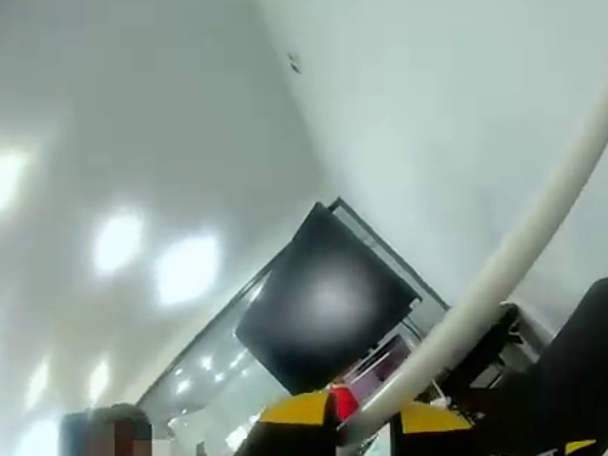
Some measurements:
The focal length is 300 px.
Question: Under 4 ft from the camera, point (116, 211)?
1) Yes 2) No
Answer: 2

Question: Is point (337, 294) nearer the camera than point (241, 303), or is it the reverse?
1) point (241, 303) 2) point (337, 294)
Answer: 2

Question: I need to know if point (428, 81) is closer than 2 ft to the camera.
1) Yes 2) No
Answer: 2

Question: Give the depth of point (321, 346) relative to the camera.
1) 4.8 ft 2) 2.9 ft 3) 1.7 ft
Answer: 2

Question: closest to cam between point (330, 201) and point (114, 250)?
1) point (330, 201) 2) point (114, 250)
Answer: 2

